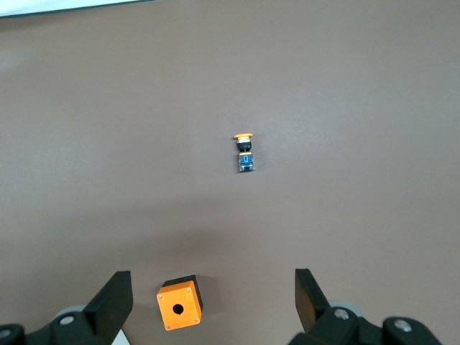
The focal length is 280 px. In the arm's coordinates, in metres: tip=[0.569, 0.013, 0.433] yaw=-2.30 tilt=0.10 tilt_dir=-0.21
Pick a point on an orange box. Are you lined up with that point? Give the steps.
Orange box: pixel (180, 297)
Going straight down, the gripper lands at: (234, 195)
Gap right in the image ≈ -0.110 m
Gap up in the image ≈ -0.197 m
Image right, in the arm's axes = (cos(yaw), sin(yaw)) = (cos(-2.30), sin(-2.30)) = (-0.666, -0.746)
Image up, in the arm's axes = (-sin(yaw), cos(yaw)) = (0.746, -0.666)
Move = gap right × image right + gap up × image up = -0.110 × (-0.666, -0.746) + (-0.197) × (0.746, -0.666) = (-0.074, 0.213) m
Goal = tip + move = (0.569, 0.013) + (-0.074, 0.213) = (0.495, 0.226) m
Length of the move = √((-0.074)² + 0.213²) = 0.225 m
Lined up (within 0.02 m)? 0.225 ≥ 0.02, so no
